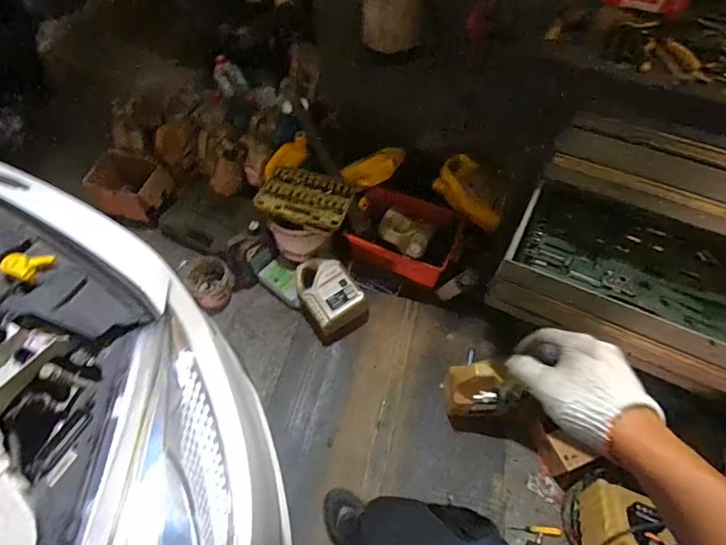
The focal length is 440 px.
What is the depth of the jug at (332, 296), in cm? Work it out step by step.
Opposite edges: (300, 263), (344, 334)
Real span parallel to the image plane: about 29.6 cm
Apparent span = sqrt((344 - 300)^2 + (334 - 263)^2) = 84 px
Distance from the camera = focal length * real span / apparent span = 440 * 29.6 / 84 = 155.0 cm
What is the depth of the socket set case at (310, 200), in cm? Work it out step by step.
Opposite edges: (260, 186), (348, 210)
Real span parallel to the image plane: about 32.3 cm
Apparent span = sqrt((348 - 260)^2 + (210 - 186)^2) = 91 px
Distance from the camera = focal length * real span / apparent span = 440 * 32.3 / 91 = 156.2 cm
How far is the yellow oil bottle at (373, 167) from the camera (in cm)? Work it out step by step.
Opposite edges: (343, 180), (405, 152)
Real span parallel to the image plane: about 25.9 cm
Apparent span = sqrt((405 - 343)^2 + (180 - 152)^2) = 68 px
Distance from the camera = focal length * real span / apparent span = 440 * 25.9 / 68 = 167.6 cm
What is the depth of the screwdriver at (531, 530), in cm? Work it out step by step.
Opposite edges: (508, 527), (562, 534)
Real span parallel to the image plane: about 15.2 cm
Apparent span = sqrt((562 - 508)^2 + (534 - 527)^2) = 54 px
Distance from the camera = focal length * real span / apparent span = 440 * 15.2 / 54 = 123.9 cm
